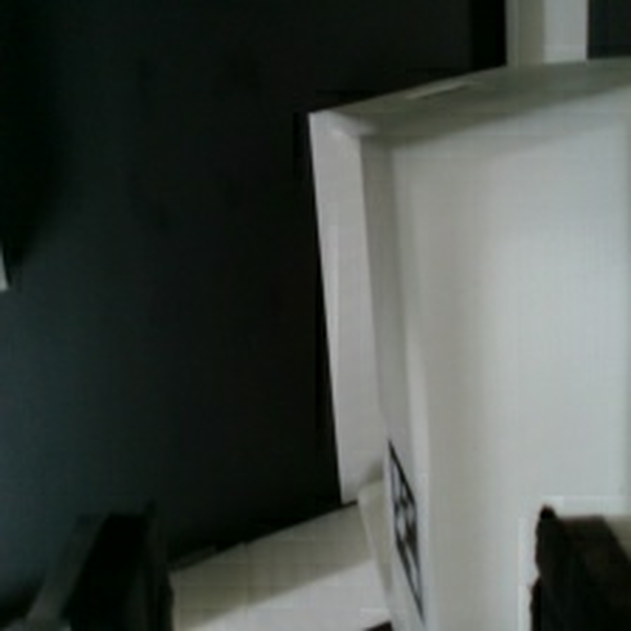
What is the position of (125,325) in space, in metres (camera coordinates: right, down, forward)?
(-0.091, 0.004, 0.208)

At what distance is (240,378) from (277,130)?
0.07 meters

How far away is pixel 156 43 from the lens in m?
0.19

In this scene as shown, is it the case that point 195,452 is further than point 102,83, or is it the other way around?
point 195,452

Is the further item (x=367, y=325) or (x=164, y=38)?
(x=367, y=325)

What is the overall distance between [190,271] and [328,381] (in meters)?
0.07

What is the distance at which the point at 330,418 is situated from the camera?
23.3 cm

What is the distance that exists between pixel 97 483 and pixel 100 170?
0.279ft

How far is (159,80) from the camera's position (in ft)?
0.64

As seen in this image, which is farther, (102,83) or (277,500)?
(277,500)

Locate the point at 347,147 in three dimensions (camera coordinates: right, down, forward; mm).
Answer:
(13, -44, 213)

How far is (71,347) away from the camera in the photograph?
205 mm

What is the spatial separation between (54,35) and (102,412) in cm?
9.6

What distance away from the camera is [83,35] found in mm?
188

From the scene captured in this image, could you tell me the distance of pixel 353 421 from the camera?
233 mm

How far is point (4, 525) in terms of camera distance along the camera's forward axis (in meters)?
0.21

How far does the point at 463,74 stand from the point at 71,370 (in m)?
0.20

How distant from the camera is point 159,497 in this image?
22.3 centimetres

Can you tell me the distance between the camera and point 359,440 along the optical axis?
23.5 cm

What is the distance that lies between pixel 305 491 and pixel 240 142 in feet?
0.35

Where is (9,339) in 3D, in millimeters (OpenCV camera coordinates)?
(-139, 7, 200)
